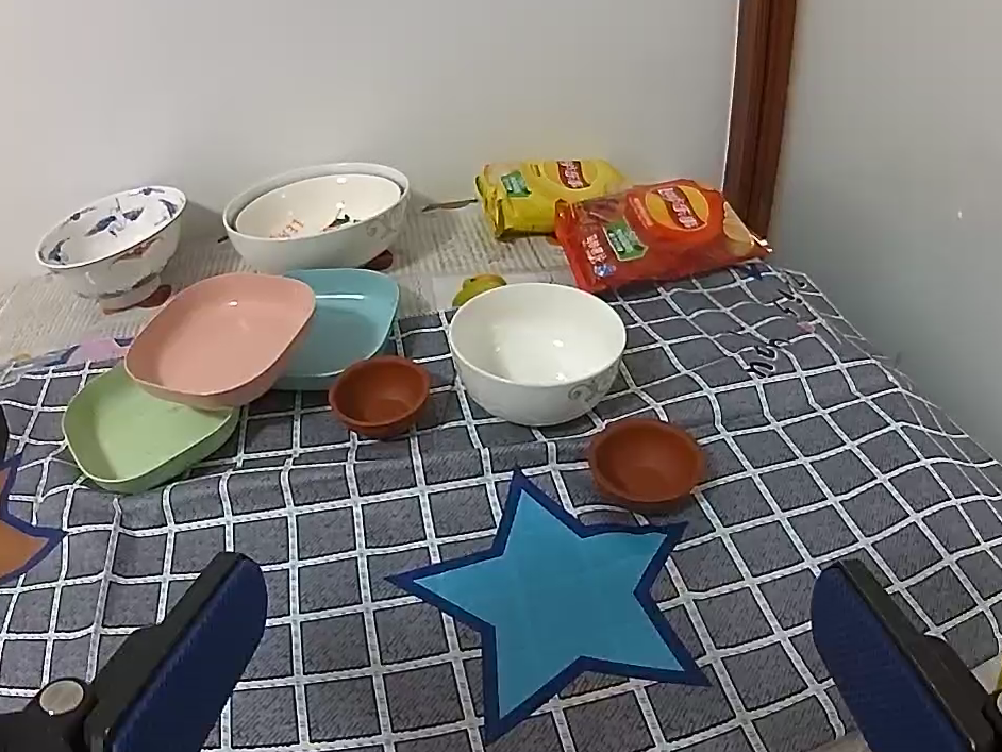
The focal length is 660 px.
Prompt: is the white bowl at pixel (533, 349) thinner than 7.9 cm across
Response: No

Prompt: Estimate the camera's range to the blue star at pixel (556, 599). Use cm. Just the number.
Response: 34.9

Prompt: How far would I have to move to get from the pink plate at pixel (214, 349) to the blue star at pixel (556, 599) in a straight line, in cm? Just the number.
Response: 33.1

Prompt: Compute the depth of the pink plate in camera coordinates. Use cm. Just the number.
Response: 47.8

